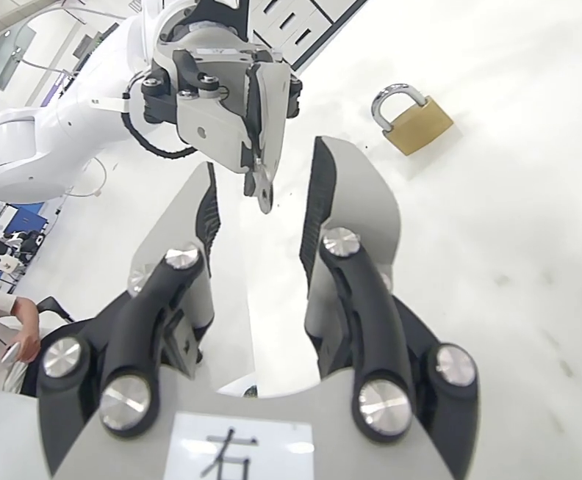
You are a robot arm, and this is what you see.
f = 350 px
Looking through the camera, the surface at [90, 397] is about 2.6 in away.
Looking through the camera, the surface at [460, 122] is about 10.5 in away.
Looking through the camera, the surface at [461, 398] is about 2.8 in away.
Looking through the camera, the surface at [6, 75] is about 167.8 in away.
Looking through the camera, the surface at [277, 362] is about 12.1 in away.
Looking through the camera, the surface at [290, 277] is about 13.3 in away.
